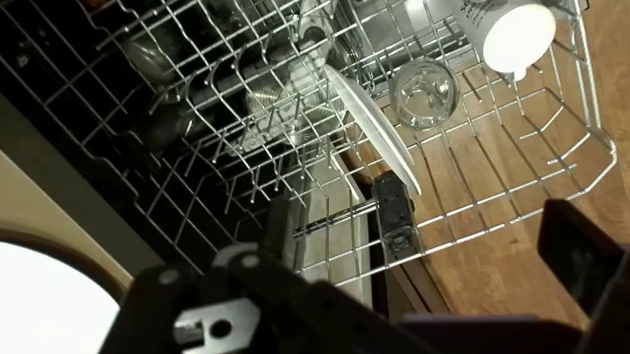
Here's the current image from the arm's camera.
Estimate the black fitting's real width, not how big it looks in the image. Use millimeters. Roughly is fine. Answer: 52mm
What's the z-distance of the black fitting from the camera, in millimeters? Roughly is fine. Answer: 647mm
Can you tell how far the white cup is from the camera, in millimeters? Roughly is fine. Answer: 499mm
